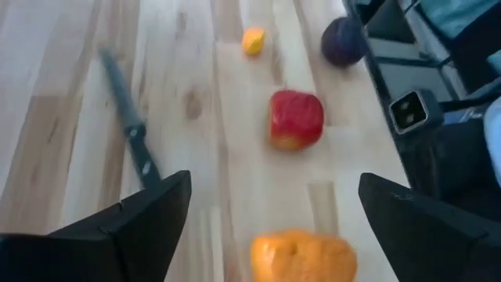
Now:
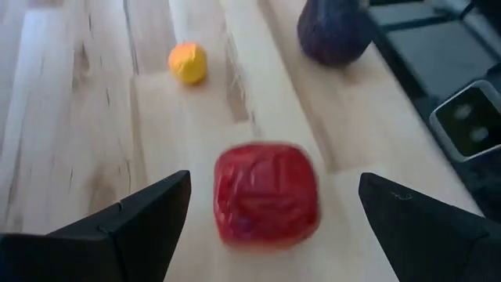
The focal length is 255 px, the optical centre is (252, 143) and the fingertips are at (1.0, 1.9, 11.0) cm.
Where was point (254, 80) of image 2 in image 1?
[289, 62]
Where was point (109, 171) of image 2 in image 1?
[199, 91]
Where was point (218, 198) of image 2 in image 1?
[274, 112]
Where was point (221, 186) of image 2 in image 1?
[276, 107]
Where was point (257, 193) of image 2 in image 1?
[295, 111]
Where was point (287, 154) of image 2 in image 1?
[311, 97]
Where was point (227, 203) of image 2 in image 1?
[278, 115]
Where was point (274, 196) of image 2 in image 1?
[303, 114]
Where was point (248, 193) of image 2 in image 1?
[290, 111]
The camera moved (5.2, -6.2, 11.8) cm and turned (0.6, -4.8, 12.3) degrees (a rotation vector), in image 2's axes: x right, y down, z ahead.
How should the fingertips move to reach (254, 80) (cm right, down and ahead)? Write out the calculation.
Match in image 1: (289, 62)
Lens distortion: small
With the camera's turn undone = (289, 62) rotated by (-0.6, 4.8, -12.3) degrees = (293, 56)
Disparity in x = 293 − 254 = 39 px
Pixels from centre = 293 − 252 = 41 px
Depth = (focal length × move right − pixels from centre × move ahead) / disparity = (255 × 5.2 − 41 × 11.8) / 39 = (1326 − 483.8) / 39 = 842.2 / 39 = 21.6 cm
Right of the camera = (x − centre x) × depth / focal length = (254 − 252) × 21.6 / 255 = 0.2 cm
Down from the camera = (y − centre y) × depth / focal length = (80 − 143) × 21.6 / 255 = -5.3 cm
From the fingertips = (right, down, depth) − fingertips = (0.2, -5.3, 21.6) − (1.0, 1.9, 11.0) = (-0.8, -7.2, 10.6) cm
Between the fingers? no
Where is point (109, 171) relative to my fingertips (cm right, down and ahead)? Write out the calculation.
Match in image 1: (199, 91)
Lens distortion: small
With the camera's turn undone = (199, 91) rotated by (-0.6, 4.8, -12.3) degrees = (212, 105)
Disparity in x = 212 − 109 = 103 px
Pixels from centre = 212 − 252 = -40 px
Depth = (focal length × move right − pixels from centre × move ahead) / disparity = (255 × 5.2 − (-40) × 11.8) / 103 = (1326 − (-472)) / 103 = 1798 / 103 = 17.5 cm
Right of the camera = (x − centre x) × depth / focal length = (109 − 252) × 17.5 / 255 = -9.8 cm
Down from the camera = (y − centre y) × depth / focal length = (171 − 143) × 17.5 / 255 = 1.9 cm
From the fingertips = (right, down, depth) − fingertips = (-9.8, 1.9, 17.5) − (1.0, 1.9, 11.0) = (-10.8, 0.0, 6.5) cm
Between the fingers? no
